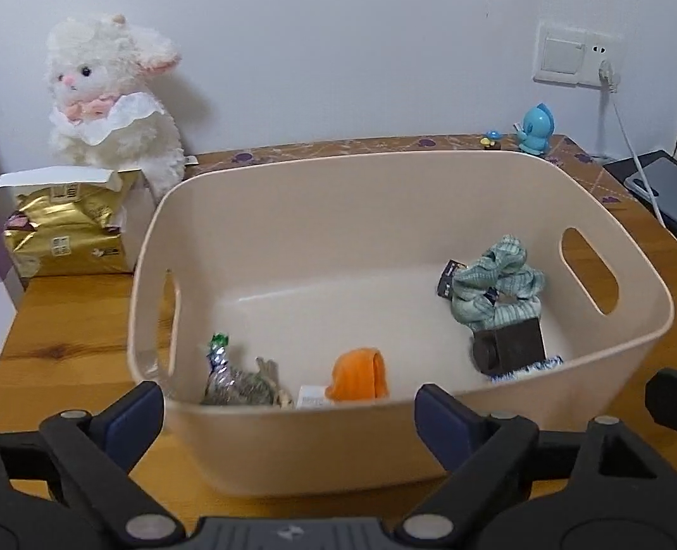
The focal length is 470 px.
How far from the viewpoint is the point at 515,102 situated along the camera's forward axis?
63.8cm

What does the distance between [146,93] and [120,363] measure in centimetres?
29.8

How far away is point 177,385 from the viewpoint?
0.254 m

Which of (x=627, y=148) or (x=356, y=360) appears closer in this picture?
(x=356, y=360)

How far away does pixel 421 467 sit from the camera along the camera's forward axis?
237 millimetres

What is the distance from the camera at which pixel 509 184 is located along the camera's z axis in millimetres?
361

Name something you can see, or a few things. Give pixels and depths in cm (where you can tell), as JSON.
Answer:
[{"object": "white plush lamb", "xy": [113, 102], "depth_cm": 42.9}, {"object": "dark block", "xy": [509, 349], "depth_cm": 30.8}, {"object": "gold packet", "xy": [69, 238], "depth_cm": 38.6}, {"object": "beige basket", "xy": [632, 332]}, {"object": "green-checked scrunchie", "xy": [496, 291], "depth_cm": 35.4}]

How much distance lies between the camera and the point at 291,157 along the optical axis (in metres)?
0.591

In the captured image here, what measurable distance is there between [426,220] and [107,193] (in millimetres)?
288

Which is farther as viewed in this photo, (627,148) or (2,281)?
(627,148)

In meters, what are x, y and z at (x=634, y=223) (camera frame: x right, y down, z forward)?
(0.361, -0.061, 0.490)

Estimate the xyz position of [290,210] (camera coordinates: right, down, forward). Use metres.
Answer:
(-0.035, -0.048, 0.347)

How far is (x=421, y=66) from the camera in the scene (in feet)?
1.908

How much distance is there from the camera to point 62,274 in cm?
41.2

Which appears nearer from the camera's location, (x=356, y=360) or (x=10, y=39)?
(x=356, y=360)

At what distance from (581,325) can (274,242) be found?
0.793 ft

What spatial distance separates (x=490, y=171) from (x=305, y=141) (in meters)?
0.329

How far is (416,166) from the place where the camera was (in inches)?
13.58
